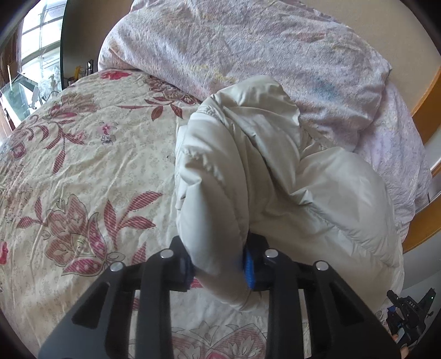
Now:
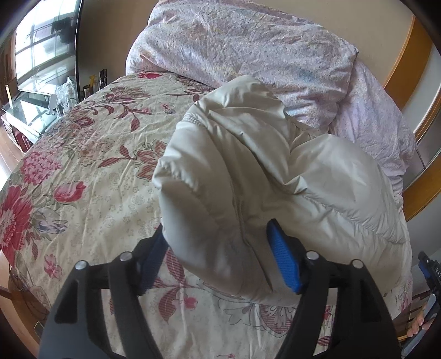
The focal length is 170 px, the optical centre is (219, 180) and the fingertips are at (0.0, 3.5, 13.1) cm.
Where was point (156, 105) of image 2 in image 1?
[95, 127]
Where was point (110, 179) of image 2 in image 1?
[24, 250]
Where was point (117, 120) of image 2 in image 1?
[45, 152]
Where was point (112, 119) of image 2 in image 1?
[42, 150]
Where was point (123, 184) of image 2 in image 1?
[33, 261]
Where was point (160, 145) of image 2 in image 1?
[75, 205]
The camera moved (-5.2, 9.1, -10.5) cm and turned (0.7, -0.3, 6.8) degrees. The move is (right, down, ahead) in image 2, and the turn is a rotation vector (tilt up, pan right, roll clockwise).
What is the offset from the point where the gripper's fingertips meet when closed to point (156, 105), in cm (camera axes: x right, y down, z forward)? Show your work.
In image 1: (95, 127)
Lens distortion: too large to triangulate
Estimated depth ~ 27.7 cm
Right of the camera ~ -11.8 cm
Down from the camera ~ -14.0 cm
Offset = (right, down, depth) - fingertips = (-11.8, -14.0, 27.7) - (0.0, 3.5, 13.1) = (-11.8, -17.5, 14.6) cm
Would the fingertips close on that exact spot? no
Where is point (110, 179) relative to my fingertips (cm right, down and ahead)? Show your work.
In image 1: (24, 250)
Lens distortion: too large to triangulate
Estimated depth ~ 16.8 cm
Right of the camera ~ -12.7 cm
Down from the camera ~ -0.1 cm
Offset = (right, down, depth) - fingertips = (-12.7, -0.1, 16.8) - (0.0, 3.5, 13.1) = (-12.7, -3.6, 3.7) cm
Would the fingertips close on that exact spot? no
